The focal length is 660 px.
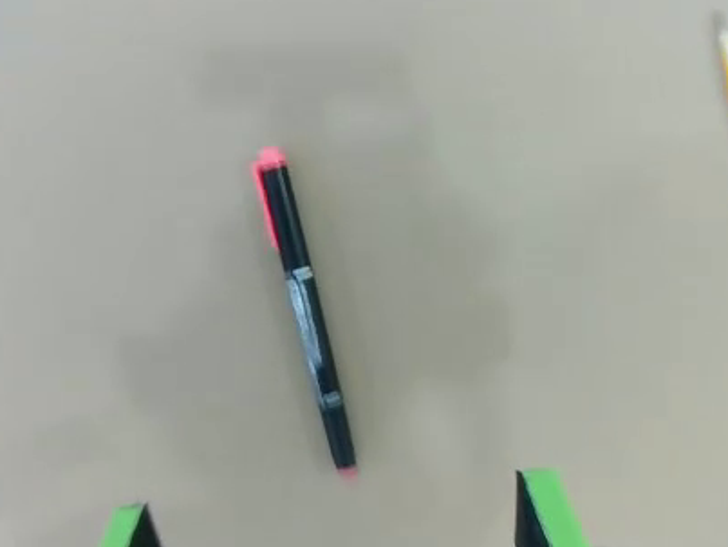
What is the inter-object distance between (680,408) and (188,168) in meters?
0.24

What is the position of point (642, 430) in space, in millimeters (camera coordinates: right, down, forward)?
(130, 71, 280)

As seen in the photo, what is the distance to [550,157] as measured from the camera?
0.852ft

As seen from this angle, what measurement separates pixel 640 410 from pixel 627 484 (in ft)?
0.12

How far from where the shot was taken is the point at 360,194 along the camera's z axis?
259 millimetres

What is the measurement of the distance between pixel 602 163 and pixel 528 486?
17.3 cm

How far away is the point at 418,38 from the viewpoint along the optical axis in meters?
0.25

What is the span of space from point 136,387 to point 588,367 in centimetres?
19.7

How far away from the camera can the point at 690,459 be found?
284mm

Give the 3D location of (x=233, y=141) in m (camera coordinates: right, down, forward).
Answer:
(-0.051, -0.053, 0.254)

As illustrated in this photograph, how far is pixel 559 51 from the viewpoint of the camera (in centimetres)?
25.3

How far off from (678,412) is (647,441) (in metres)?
0.02

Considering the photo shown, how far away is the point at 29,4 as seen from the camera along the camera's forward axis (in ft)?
0.79

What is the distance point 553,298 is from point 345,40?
0.445ft

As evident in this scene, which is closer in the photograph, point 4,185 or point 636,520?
point 4,185

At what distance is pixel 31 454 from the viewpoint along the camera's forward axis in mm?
271

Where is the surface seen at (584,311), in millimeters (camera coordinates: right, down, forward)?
(94, 15, 270)

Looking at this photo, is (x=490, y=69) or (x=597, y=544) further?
(x=597, y=544)

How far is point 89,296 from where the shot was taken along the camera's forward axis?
0.26 metres

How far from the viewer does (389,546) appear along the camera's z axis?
11.18 inches

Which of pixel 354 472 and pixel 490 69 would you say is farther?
pixel 354 472
